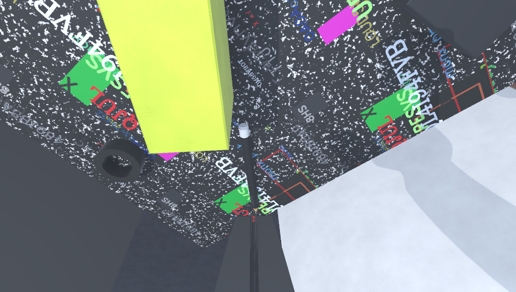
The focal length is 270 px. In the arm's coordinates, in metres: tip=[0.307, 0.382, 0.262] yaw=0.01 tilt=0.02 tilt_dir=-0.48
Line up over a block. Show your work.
Block: pixel (174, 70)
Going straight down, the gripper lands at: (250, 78)
Offset right in the image ≈ -0.045 m
Offset up in the image ≈ 0.042 m
Image right, in the arm's axes = (cos(yaw), sin(yaw)) = (cos(0.01), sin(0.01)) = (1.000, 0.010)
Image up, in the arm's axes = (-sin(yaw), cos(yaw)) = (-0.010, 1.000)
Move = offset right · image right + offset up · image up = -0.045 · (1.000, 0.010) + 0.042 · (-0.010, 1.000) = (-0.045, 0.042) m
Target = tip + move = (0.307, 0.382) + (-0.045, 0.042) = (0.262, 0.424) m
Distance to move = √((-0.045)² + 0.042²) = 0.062 m
Lined up already (within 0.02 m)? 0.062 ≥ 0.02, so no
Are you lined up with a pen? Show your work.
Pen: pixel (249, 165)
Going straight down, the gripper lands at: (250, 78)
Offset right in the image ≈ -0.003 m
Offset up in the image ≈ -0.102 m
Image right, in the arm's axes = (cos(yaw), sin(yaw)) = (cos(0.01), sin(0.01)) = (1.000, 0.010)
Image up, in the arm's axes = (-sin(yaw), cos(yaw)) = (-0.010, 1.000)
Move = offset right · image right + offset up · image up = -0.003 · (1.000, 0.010) + (-0.102) · (-0.010, 1.000) = (-0.002, -0.102) m
Target = tip + move = (0.307, 0.382) + (-0.002, -0.102) = (0.305, 0.280) m
Distance to move = √((-0.002)² + (-0.102)²) = 0.102 m
Lined up (within 0.02 m)? 0.102 ≥ 0.02, so no
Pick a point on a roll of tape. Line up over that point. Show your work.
Roll of tape: pixel (115, 168)
Going straight down, the gripper lands at: (250, 78)
Offset right in the image ≈ -0.159 m
Offset up in the image ≈ -0.104 m
Image right, in the arm's axes = (cos(yaw), sin(yaw)) = (cos(0.01), sin(0.01)) = (1.000, 0.010)
Image up, in the arm's axes = (-sin(yaw), cos(yaw)) = (-0.010, 1.000)
Move = offset right · image right + offset up · image up = -0.159 · (1.000, 0.010) + (-0.104) · (-0.010, 1.000) = (-0.158, -0.106) m
Target = tip + move = (0.307, 0.382) + (-0.158, -0.106) = (0.149, 0.276) m
Distance to move = √((-0.158)² + (-0.106)²) = 0.190 m
Lined up already (within 0.02 m)? 0.190 ≥ 0.02, so no
